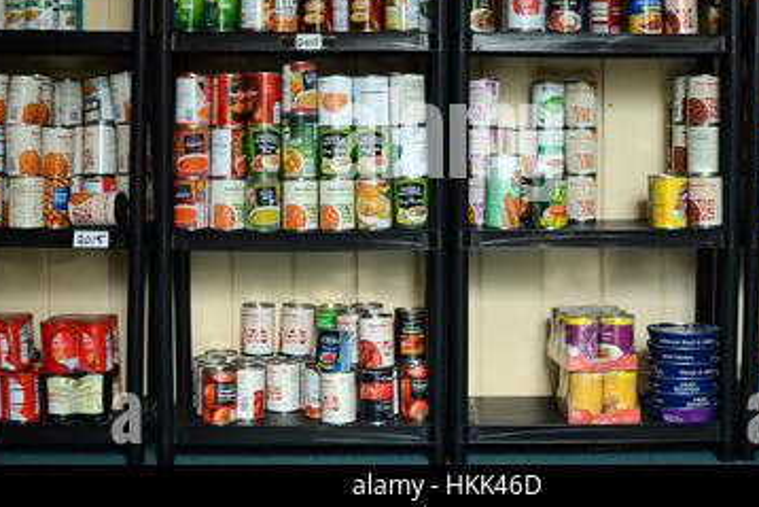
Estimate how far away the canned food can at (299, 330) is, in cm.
351.8
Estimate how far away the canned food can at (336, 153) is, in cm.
333.8
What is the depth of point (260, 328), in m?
3.524
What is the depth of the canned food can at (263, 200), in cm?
336.5
